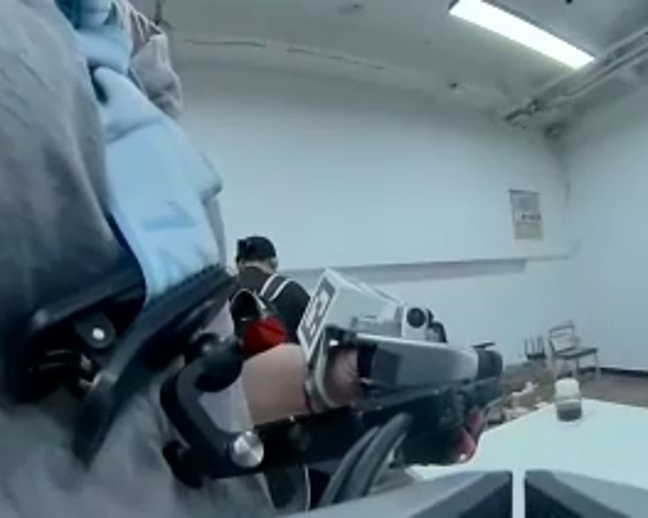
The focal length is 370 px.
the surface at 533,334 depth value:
3.33 meters.
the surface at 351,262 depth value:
3.05 meters.
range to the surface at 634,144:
2.72 meters.
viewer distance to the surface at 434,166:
3.34 meters.
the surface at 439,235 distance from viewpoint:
3.26 meters.
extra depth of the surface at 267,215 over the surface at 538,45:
0.90 meters.
